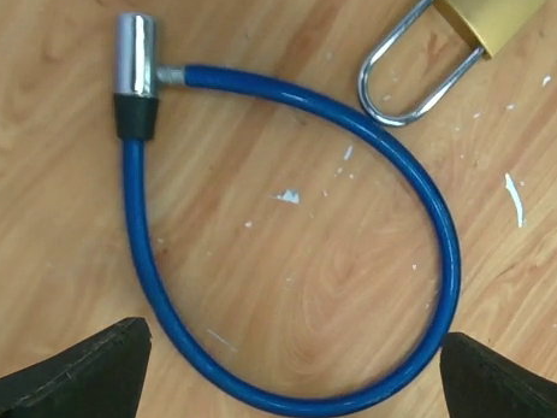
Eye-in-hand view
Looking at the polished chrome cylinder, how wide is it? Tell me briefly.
Approximately 19 mm.
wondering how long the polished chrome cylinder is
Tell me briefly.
39 mm end to end.
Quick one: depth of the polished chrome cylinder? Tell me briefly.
Somewhere near 256 mm.
